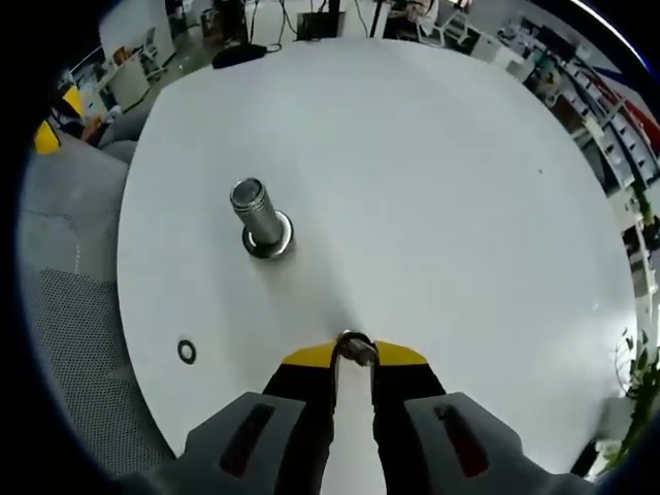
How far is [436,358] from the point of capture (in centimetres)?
13.9

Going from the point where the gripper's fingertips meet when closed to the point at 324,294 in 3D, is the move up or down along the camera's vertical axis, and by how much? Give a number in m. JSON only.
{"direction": "up", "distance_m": 0.024}

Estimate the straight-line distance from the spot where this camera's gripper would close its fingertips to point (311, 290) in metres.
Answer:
0.048

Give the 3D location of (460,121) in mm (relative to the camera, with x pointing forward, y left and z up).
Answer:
(240, -161, 180)

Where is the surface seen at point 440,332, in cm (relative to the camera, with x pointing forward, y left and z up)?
(14.6, -7.1, -6.3)

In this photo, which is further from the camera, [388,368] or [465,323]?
[465,323]

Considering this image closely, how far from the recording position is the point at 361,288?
152mm

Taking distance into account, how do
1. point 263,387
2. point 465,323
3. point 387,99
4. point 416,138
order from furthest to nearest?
point 387,99 → point 416,138 → point 465,323 → point 263,387

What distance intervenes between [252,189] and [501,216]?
0.231 meters

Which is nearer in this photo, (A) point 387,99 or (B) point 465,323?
(B) point 465,323

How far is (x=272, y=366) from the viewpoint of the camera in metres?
0.127

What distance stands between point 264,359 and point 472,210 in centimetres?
21.9

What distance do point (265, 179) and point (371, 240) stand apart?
10.4 centimetres

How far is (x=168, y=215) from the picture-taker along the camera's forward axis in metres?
0.155

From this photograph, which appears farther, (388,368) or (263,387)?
(263,387)

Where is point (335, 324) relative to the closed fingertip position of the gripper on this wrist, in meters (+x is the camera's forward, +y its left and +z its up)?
(0.014, 0.018, 0.004)

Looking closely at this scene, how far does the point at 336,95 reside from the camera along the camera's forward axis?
22.7 cm

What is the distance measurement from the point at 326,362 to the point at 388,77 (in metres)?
0.369

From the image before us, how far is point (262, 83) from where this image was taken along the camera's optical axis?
233 millimetres

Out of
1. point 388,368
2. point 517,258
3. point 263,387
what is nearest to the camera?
point 388,368

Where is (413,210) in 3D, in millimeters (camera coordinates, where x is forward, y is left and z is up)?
(177, -57, 32)

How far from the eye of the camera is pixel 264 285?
0.478 feet

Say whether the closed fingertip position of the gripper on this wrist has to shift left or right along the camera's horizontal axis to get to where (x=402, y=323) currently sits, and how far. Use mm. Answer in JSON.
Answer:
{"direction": "right", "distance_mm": 29}

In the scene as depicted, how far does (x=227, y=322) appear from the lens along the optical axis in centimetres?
13.4

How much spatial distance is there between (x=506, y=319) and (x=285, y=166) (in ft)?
0.805

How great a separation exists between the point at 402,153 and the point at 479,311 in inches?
6.49

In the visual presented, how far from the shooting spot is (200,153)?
0.181m
